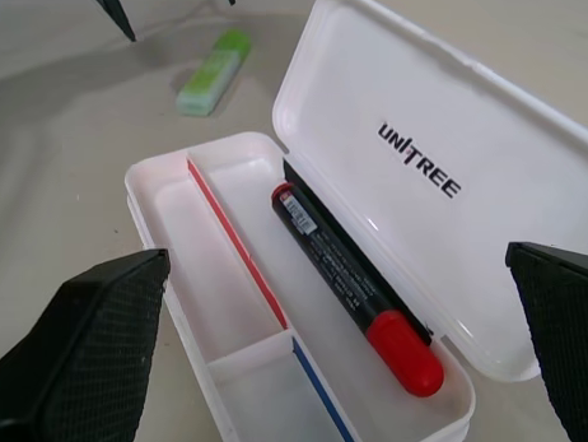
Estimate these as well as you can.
So how far away from us is the red marker located at column 357, row 291 in this picture?
1: 21.7 centimeters
2: 10.2 centimeters
3: 46.2 centimeters
=> 1
Estimate how far the spot at pixel column 358, row 353 lies from the red marker located at column 357, row 291 in the physical scene.
1: 1.2 centimeters
2: 2.6 centimeters
3: 0.6 centimeters
=> 2
distance camera the spot at pixel column 348, row 308
1: 21.9 centimeters
2: 11.1 centimeters
3: 85.2 centimeters
4: 43.2 centimeters
=> 1
Please verify whether the lens is less than 12 centimeters from the spot at pixel column 358, row 353.
1: Yes
2: No
=> 2
Estimate the camera's range to the spot at pixel column 302, row 45.
1: 56.6 centimeters
2: 27.6 centimeters
=> 2
Is the spot at pixel column 563, row 366 nearer to the camera than the spot at pixel column 145, row 119, or the other way round?
1: the spot at pixel column 145, row 119
2: the spot at pixel column 563, row 366
=> 2
Tell me: the spot at pixel column 415, row 349 or the spot at pixel column 98, row 429, which is nearer the camera?
1: the spot at pixel column 98, row 429
2: the spot at pixel column 415, row 349
=> 1
